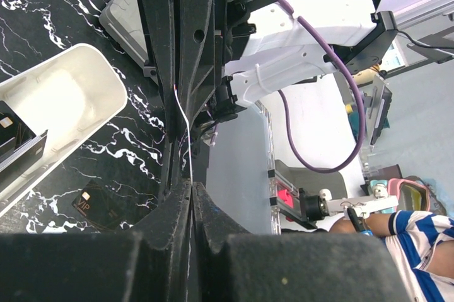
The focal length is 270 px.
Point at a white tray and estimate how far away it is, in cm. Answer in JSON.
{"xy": [66, 95], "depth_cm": 41.9}
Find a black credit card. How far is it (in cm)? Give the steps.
Pixel: (94, 204)
Edges: (82, 190), (118, 227)
Size in the image = √((118 - 82)² + (227 - 190)²) = 52 px
True size ≈ 8.3 cm
Depth = focal length · true size / size in the image = 270 · 8.3 / 52 = 43.1 cm
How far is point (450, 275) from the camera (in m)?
0.86
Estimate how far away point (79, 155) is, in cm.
41.3
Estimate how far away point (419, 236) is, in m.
0.97
